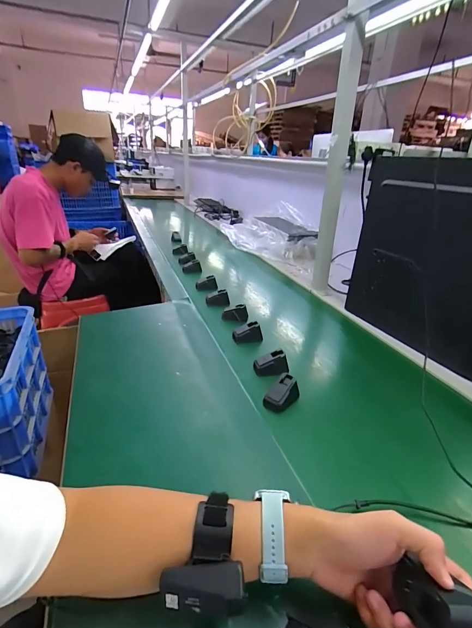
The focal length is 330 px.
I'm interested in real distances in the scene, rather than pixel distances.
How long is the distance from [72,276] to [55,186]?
456mm

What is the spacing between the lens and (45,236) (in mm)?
1408

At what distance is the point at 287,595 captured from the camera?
327mm

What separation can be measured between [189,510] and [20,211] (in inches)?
57.43

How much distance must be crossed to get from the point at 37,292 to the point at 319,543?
168.8cm

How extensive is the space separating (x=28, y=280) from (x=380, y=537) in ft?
5.494

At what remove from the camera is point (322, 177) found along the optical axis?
4.689ft

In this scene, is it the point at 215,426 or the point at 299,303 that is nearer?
the point at 215,426

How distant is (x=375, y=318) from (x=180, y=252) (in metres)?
0.861

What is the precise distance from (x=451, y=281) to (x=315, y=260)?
0.759 metres

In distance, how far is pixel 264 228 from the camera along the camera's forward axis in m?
1.528

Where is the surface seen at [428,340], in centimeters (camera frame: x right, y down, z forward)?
(48.1, 6.6, 82.9)

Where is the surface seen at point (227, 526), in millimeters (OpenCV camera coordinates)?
(-8, 197, 307)

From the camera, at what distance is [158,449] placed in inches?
20.30

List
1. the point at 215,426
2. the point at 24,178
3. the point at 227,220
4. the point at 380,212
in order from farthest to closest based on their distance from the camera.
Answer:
the point at 227,220, the point at 24,178, the point at 380,212, the point at 215,426

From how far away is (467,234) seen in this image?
0.667 metres

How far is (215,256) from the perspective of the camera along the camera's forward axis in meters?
1.787

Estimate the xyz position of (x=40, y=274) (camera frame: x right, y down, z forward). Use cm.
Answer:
(-85.3, -17.5, 145.1)

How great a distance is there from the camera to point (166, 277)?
1225mm

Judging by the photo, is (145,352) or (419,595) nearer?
(419,595)

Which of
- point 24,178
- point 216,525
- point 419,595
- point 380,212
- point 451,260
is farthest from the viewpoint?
point 24,178

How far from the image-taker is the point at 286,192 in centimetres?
178.2

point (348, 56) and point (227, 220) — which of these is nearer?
point (348, 56)
